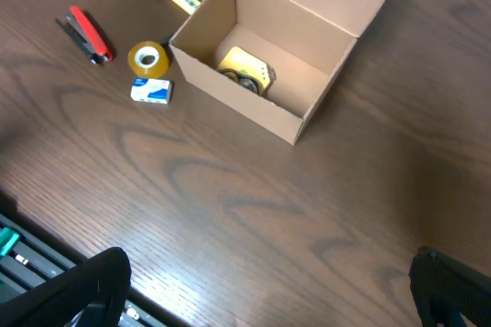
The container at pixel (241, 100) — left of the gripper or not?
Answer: yes
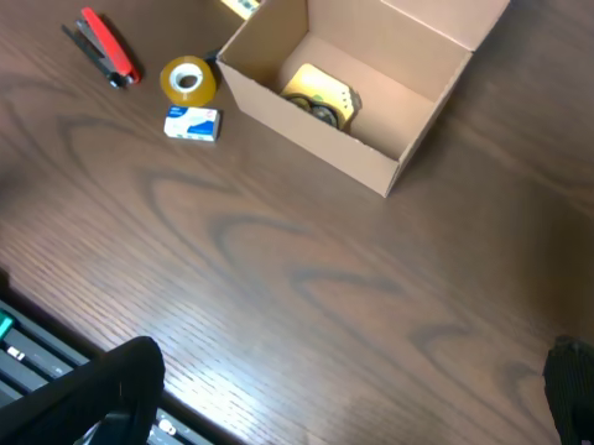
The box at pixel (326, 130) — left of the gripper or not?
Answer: yes
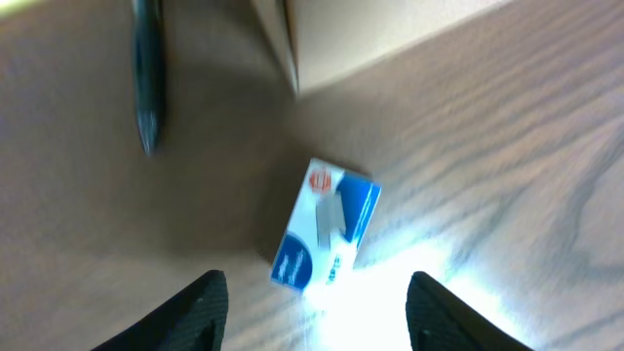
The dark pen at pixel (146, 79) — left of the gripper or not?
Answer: yes
